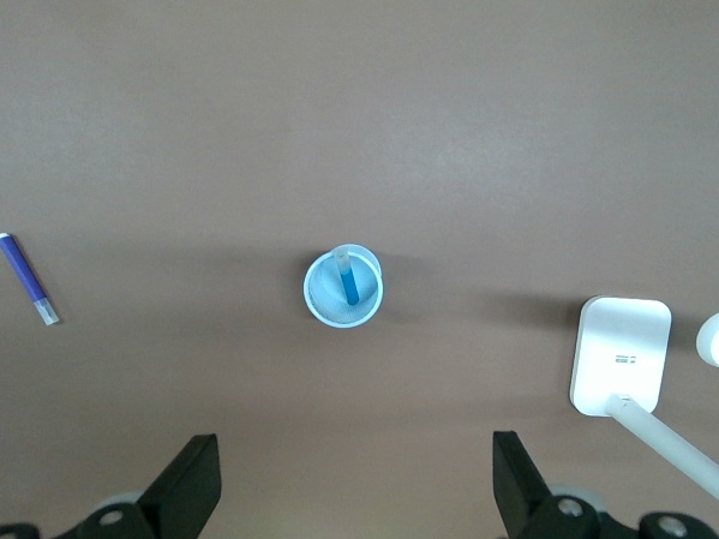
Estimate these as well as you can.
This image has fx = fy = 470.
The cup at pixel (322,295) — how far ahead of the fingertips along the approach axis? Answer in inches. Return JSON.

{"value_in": 16.6}

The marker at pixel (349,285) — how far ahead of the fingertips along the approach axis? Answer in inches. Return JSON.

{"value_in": 17.0}

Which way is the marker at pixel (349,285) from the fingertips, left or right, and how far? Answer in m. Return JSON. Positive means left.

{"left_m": 0.032}

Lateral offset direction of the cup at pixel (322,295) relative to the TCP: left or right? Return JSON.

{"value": "left"}

